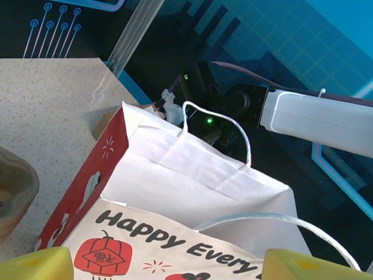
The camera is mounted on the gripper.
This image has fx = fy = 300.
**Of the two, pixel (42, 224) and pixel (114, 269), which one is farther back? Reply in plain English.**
That would be pixel (42, 224).

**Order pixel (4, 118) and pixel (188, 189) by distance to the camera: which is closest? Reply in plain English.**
That's pixel (188, 189).

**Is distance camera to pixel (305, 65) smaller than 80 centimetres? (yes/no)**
yes

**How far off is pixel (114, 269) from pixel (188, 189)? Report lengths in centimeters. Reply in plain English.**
Straight line: 12.8 centimetres.

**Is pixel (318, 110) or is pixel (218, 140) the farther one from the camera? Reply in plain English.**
My answer is pixel (218, 140).

